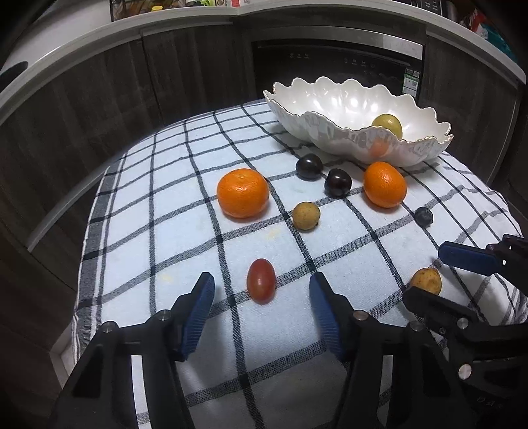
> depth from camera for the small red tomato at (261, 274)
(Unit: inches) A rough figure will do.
5 in
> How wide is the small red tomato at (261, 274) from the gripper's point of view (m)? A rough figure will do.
0.02 m
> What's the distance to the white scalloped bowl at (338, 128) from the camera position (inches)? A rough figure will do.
6 in
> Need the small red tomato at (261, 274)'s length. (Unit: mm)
29 mm
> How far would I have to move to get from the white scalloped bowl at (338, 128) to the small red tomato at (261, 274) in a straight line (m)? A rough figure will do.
0.15 m
